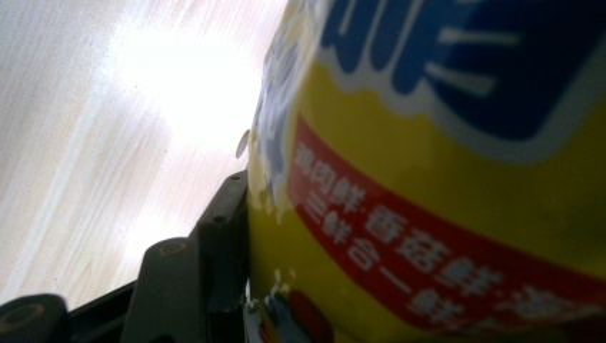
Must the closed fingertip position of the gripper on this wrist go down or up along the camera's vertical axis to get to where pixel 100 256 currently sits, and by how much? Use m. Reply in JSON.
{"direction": "down", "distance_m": 0.052}

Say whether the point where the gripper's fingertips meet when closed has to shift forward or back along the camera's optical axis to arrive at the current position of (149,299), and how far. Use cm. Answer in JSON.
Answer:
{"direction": "back", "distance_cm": 4.9}

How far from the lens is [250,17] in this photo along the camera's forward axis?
31.3 cm

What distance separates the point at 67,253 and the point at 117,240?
46 mm

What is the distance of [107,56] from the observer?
15.6 cm

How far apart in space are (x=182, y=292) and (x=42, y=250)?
0.145 meters

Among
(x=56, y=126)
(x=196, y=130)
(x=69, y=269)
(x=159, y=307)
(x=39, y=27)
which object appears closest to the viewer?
(x=159, y=307)

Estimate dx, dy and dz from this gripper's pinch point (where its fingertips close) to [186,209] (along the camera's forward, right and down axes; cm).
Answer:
(21.9, -13.3, 3.4)

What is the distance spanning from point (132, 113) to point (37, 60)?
2.64 inches

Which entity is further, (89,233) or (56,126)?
(89,233)

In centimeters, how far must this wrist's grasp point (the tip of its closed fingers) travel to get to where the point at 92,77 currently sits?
13.0

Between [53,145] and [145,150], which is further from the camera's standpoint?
[145,150]

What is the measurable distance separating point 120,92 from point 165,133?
0.065 metres

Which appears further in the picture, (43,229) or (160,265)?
(43,229)

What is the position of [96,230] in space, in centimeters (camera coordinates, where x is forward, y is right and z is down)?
(19.7, -13.2, 3.8)

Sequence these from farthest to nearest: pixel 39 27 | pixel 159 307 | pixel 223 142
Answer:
pixel 223 142 > pixel 39 27 > pixel 159 307

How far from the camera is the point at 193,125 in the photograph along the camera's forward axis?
0.913ft

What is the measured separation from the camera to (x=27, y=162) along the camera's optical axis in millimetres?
134

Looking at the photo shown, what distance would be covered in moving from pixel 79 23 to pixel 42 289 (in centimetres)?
14.2

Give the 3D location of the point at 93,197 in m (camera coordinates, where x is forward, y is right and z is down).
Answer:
(0.183, -0.124, 0.016)

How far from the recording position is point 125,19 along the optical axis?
15.8 centimetres

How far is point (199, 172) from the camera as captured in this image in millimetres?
330

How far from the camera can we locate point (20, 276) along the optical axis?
153 mm

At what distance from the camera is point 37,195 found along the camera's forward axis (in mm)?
145

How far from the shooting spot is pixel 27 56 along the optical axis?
119 millimetres

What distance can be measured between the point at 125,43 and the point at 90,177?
7.7 centimetres

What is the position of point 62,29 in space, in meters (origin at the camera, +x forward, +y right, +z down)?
(0.128, -0.100, -0.059)
